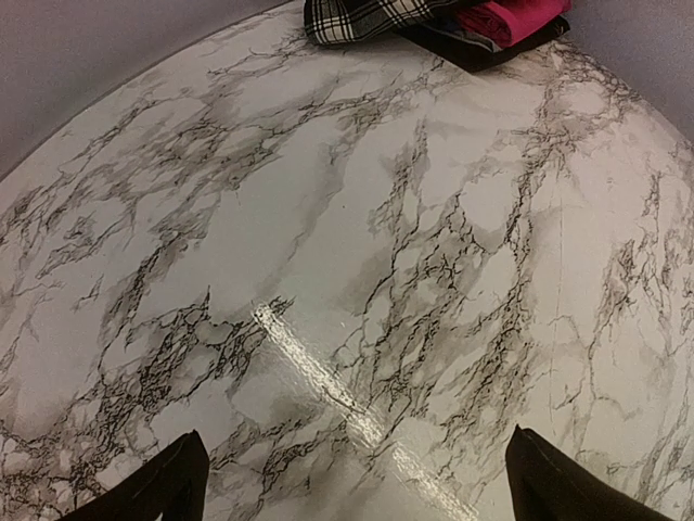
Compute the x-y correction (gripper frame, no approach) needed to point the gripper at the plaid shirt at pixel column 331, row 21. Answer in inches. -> Move 1.0 inches to the left and 7.2 inches up.
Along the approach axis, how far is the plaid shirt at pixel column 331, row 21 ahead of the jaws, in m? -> 0.320 meters in the pointing direction.
